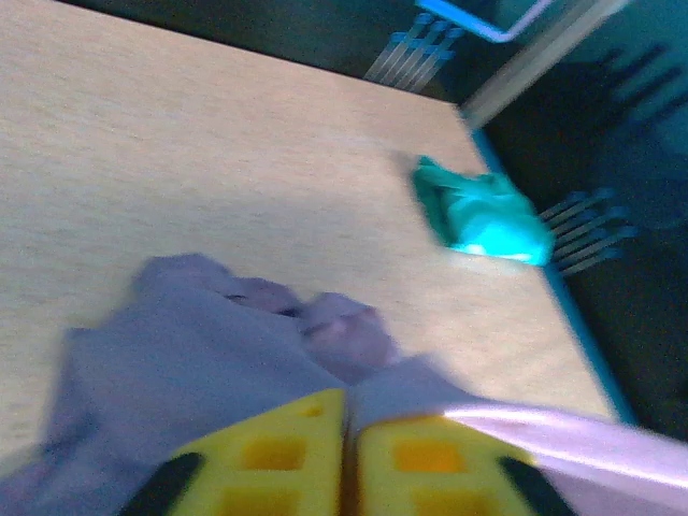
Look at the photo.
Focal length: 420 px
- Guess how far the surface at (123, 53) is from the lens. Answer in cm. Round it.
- 43 centimeters.
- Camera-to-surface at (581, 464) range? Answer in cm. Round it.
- 9 centimeters.
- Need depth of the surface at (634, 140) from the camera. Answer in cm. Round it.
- 65 centimeters.
